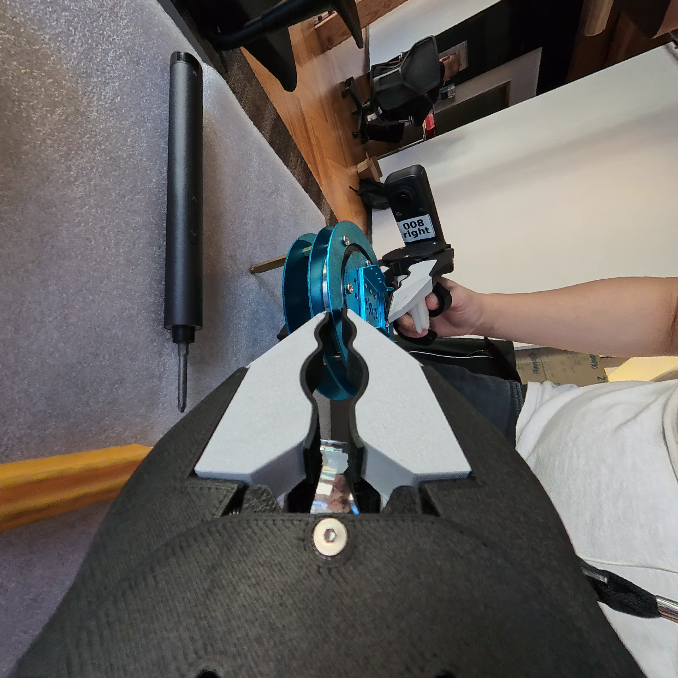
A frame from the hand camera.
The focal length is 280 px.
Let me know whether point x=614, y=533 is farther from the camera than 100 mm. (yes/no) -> yes
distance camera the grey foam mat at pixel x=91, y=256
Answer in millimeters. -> 114 mm
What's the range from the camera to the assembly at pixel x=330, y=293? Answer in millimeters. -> 146 mm
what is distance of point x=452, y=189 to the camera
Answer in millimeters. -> 3121 mm
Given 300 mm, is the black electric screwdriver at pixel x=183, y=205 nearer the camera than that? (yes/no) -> yes
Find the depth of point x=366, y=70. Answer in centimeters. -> 465.0 cm
